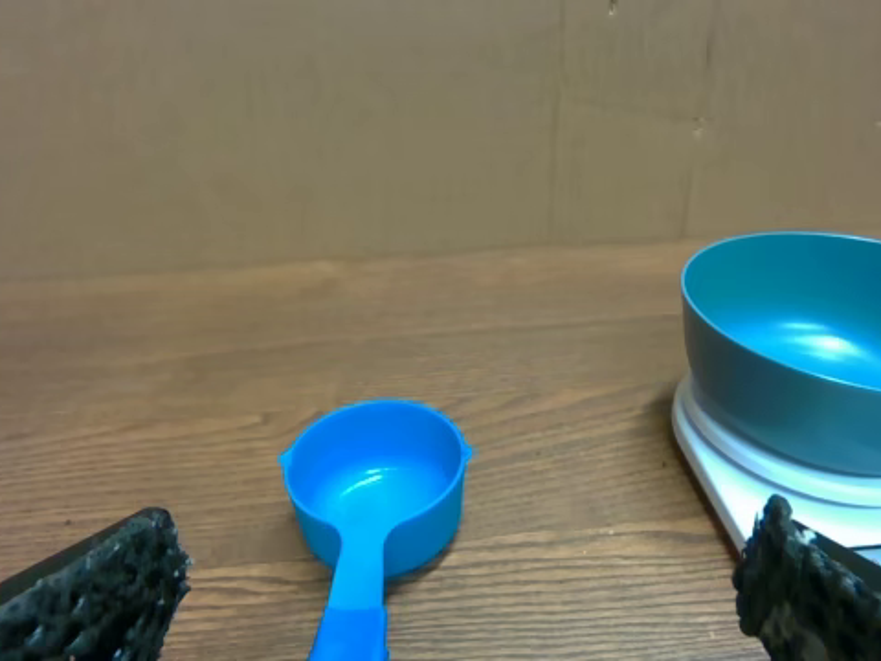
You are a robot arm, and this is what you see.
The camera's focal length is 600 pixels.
the blue bowl @ x=872, y=355 along-axis distance ahead of gripper - 244 millimetres.
the blue scoop @ x=375, y=459 fingertip range - 245 millimetres.
fingertip-to-blue bowl @ x=872, y=355 lateral offset - Right 241 millimetres.
